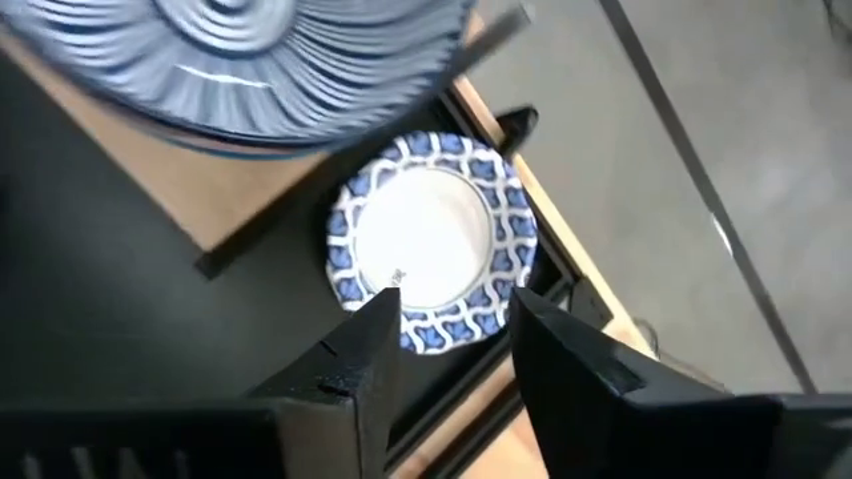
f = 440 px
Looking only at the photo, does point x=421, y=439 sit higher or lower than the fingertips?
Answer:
lower
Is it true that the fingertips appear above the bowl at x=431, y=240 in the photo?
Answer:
no
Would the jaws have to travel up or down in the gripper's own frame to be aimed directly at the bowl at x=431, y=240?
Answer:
down
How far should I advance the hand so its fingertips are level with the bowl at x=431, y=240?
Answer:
0.285 metres
